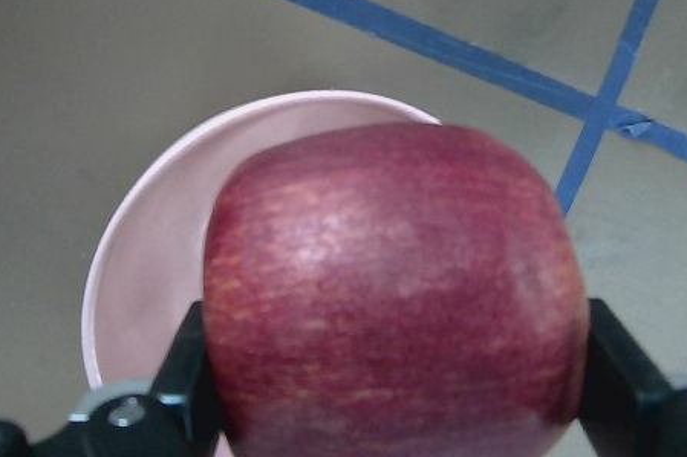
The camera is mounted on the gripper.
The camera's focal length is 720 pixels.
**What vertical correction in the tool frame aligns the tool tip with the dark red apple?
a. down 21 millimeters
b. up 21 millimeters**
b

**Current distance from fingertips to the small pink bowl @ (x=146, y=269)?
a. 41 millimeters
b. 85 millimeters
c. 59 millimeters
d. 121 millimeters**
b

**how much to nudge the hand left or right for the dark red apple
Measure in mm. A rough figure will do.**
left 2 millimeters

